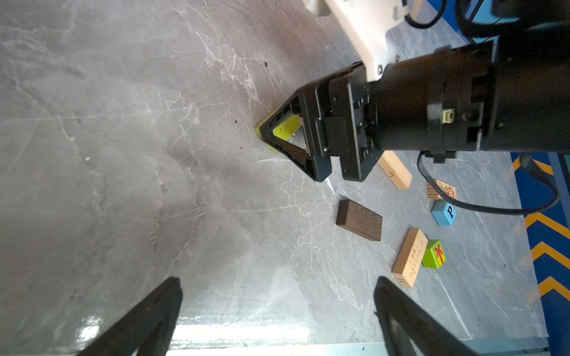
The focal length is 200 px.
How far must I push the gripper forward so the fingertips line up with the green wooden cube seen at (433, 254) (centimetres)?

14cm

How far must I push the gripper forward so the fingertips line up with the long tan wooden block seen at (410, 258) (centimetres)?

12cm

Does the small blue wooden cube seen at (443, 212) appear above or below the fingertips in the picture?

above

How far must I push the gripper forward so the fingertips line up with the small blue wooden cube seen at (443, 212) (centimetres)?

19cm

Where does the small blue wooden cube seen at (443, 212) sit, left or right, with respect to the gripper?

right

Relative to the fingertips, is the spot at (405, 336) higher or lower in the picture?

lower

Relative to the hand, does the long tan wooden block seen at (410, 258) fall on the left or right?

right

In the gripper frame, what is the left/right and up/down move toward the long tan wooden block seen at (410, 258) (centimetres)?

right: 18cm, down: 12cm

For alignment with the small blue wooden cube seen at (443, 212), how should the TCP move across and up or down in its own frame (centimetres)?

right: 27cm, down: 11cm

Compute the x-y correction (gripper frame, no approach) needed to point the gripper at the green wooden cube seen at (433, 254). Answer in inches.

right: 9in, down: 5in

